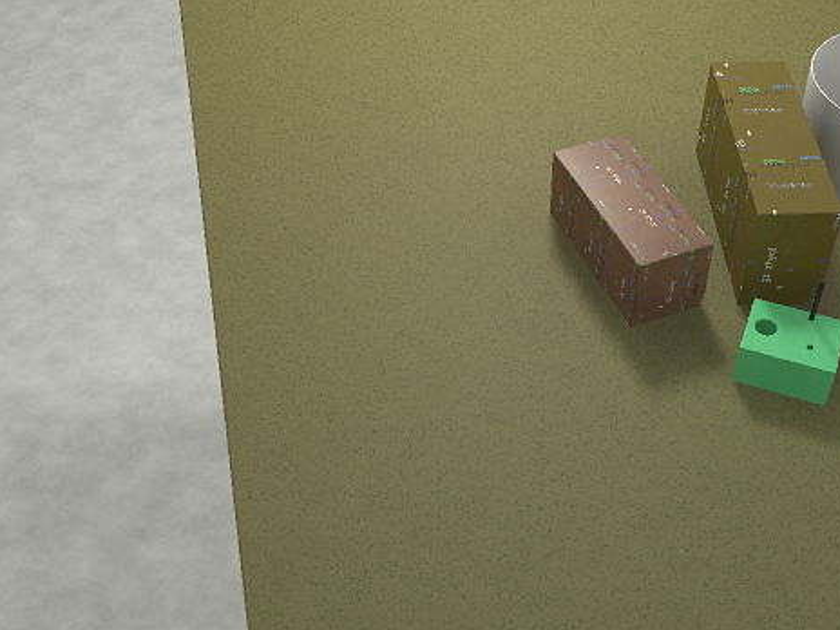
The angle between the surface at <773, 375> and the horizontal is 90°.
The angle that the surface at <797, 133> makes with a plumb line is 90°.
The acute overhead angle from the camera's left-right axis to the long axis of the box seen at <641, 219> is 69°.
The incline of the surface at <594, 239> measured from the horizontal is 90°.
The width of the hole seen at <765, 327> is 0.018 m.
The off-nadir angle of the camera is 44°.
